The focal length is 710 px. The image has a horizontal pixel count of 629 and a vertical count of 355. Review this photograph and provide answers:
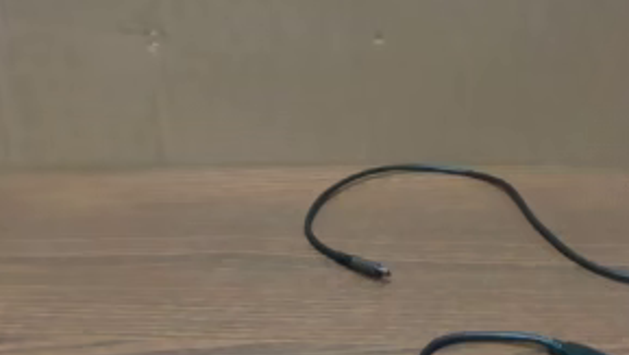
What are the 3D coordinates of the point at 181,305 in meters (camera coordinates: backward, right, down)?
(-0.445, -0.085, 0.082)

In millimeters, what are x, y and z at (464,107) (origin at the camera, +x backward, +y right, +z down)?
(-613, 128, -59)

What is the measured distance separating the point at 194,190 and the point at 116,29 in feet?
0.505

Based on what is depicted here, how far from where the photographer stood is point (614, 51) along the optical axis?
587 millimetres

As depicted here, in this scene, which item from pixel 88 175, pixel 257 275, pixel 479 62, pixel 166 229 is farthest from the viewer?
pixel 88 175

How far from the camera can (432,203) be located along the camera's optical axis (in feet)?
1.851

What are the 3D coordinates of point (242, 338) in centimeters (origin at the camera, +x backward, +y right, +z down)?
(-41.3, -4.3, 9.5)

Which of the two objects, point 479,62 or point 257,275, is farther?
point 479,62

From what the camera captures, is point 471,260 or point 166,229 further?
point 166,229

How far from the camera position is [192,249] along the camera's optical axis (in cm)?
51.0

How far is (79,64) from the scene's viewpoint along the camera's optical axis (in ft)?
2.024

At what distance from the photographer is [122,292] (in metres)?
0.460

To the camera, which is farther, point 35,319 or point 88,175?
point 88,175

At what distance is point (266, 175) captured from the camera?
0.624 metres

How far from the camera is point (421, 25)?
588mm

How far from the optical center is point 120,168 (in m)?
0.651

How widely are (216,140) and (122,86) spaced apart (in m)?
0.096

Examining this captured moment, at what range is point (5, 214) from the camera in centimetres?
57.2

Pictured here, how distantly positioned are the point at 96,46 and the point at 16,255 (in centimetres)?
20.2

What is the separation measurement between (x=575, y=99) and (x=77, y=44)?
0.429 m

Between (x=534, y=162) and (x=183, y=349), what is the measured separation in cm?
36.8

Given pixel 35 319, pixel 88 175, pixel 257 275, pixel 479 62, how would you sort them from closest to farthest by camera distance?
pixel 35 319 → pixel 257 275 → pixel 479 62 → pixel 88 175

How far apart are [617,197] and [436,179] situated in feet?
0.464
